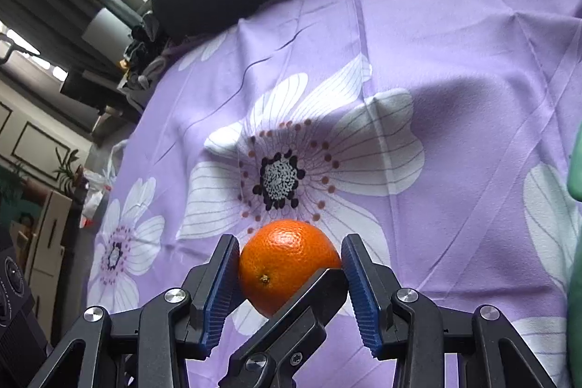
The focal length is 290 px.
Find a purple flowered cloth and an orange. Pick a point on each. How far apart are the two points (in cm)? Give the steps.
Purple flowered cloth: at (456, 44), depth ≈ 20.9 cm
Orange: at (288, 265), depth ≈ 10.4 cm
Gap in the image plane ≈ 20.9 cm
Depth gap = 20.9 − 10.4 = 10.5 cm
Distance = √(gap in the image plane² + depth gap²) = √(20.9² + 10.5²) = 23.4 cm
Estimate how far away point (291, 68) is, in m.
0.317
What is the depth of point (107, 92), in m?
1.170
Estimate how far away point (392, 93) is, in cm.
19.1
